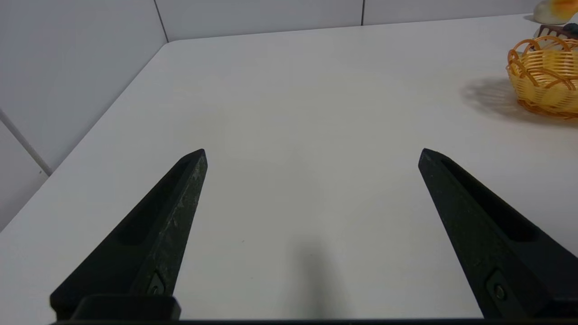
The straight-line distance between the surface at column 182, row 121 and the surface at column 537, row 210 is 390 mm.
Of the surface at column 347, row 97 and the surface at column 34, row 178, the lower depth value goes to the surface at column 34, row 178.
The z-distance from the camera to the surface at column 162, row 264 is 85 mm.
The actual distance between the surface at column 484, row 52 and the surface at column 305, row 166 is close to 400 mm.
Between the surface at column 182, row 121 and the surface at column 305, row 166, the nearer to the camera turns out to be the surface at column 305, row 166.
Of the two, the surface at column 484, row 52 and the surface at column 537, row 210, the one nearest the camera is the surface at column 537, row 210.
